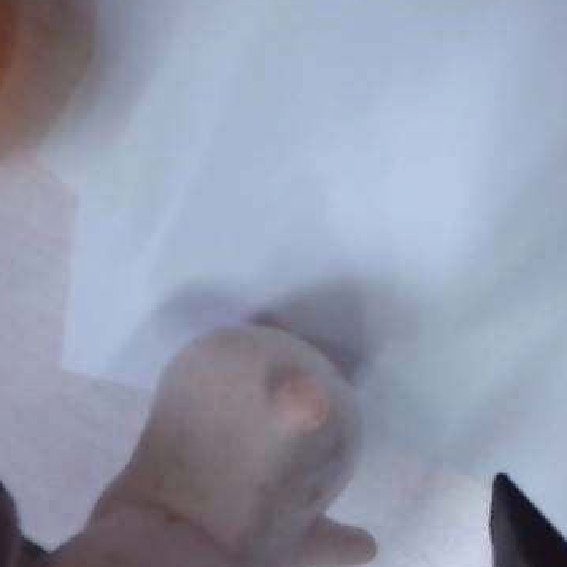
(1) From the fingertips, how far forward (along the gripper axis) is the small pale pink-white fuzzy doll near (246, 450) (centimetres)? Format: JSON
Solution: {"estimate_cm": 0.7}
